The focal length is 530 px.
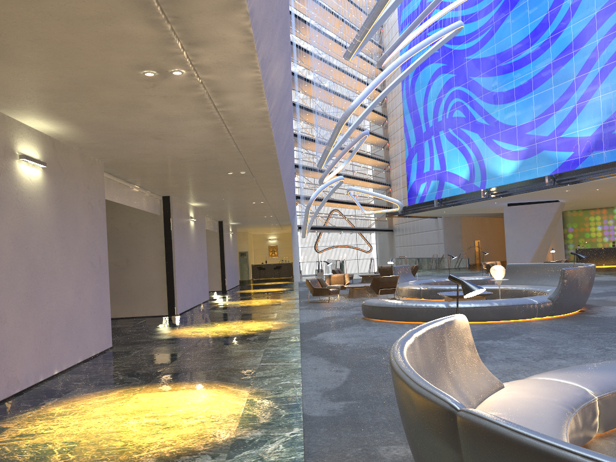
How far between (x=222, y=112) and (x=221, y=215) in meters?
16.1

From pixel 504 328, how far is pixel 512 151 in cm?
2290

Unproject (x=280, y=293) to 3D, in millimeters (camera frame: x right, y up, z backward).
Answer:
(-1176, -1852, -22424)

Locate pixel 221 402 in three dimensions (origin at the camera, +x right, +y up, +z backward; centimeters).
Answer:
(-92, -163, -569)

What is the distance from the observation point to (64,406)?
19.1ft

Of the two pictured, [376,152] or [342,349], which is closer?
[342,349]

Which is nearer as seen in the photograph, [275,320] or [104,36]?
[104,36]

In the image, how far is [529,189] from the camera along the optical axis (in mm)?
26565

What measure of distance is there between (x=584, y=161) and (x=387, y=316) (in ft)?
61.9

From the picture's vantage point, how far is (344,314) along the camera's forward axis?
13268mm

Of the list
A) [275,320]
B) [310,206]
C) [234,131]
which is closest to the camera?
[234,131]

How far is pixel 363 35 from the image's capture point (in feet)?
58.5

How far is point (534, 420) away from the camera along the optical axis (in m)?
3.29

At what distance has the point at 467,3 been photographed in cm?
3319

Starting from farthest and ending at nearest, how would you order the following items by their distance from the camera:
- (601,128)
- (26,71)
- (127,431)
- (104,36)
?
(601,128)
(26,71)
(127,431)
(104,36)

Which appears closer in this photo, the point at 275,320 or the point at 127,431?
the point at 127,431

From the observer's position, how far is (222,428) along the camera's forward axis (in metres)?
4.79

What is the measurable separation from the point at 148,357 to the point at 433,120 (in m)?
32.8

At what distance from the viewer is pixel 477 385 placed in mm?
3936

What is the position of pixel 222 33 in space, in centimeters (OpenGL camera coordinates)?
(-74, 186, -460)

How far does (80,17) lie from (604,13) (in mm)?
26271

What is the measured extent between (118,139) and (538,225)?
1155 inches

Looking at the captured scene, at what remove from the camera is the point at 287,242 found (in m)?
43.0
